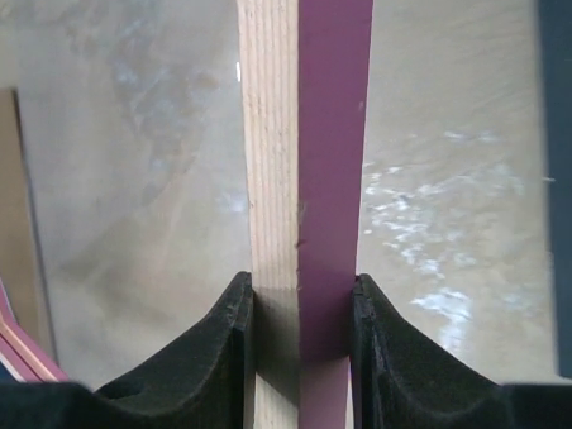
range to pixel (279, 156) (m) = 0.108
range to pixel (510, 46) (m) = 0.269
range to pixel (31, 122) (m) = 0.491
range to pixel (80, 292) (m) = 0.490
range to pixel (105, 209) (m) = 0.454
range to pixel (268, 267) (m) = 0.124
